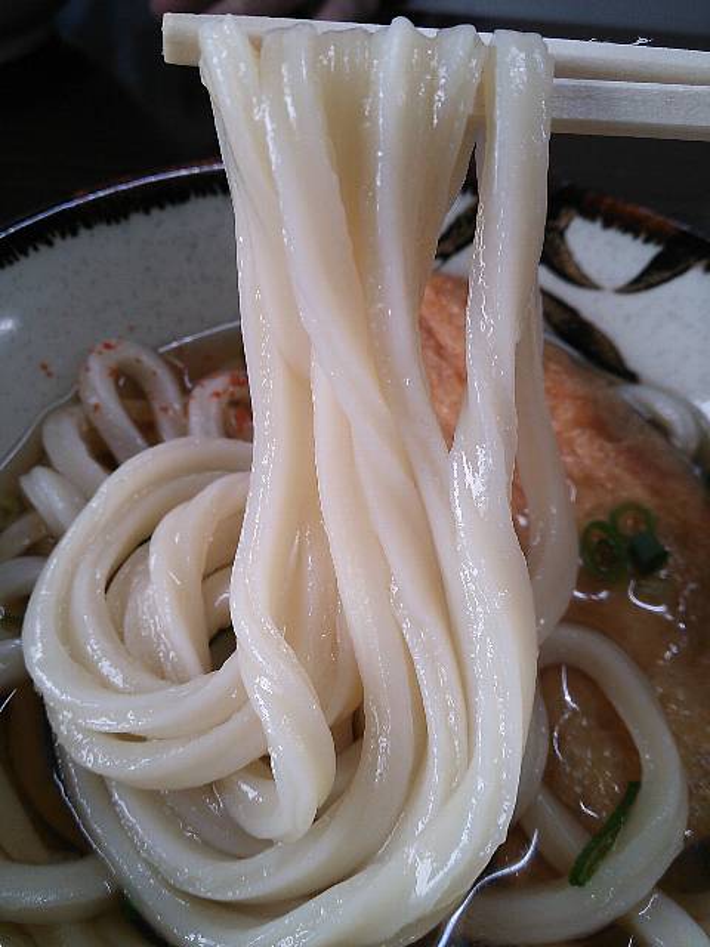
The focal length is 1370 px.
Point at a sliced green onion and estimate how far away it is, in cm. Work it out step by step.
Pixel: (602, 839)
Opposite edges: (574, 885), (639, 783)
Apparent size = sqrt((639 - 574)^2 + (885 - 783)^2) = 121 px
Actual size ≈ 1.7 cm
Distance = focal length * actual size / apparent size = 1370 * 1.7 / 121 = 19.2 cm
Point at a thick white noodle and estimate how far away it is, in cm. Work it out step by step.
Pixel: (633, 839)
Opposite edges: (574, 937), (636, 668)
Apparent size = sqrt((636 - 574)^2 + (937 - 668)^2) = 276 px
Actual size ≈ 3.8 cm
Distance = focal length * actual size / apparent size = 1370 * 3.8 / 276 = 18.9 cm
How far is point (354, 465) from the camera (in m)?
0.176
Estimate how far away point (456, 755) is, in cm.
17.0
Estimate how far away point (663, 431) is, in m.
0.252
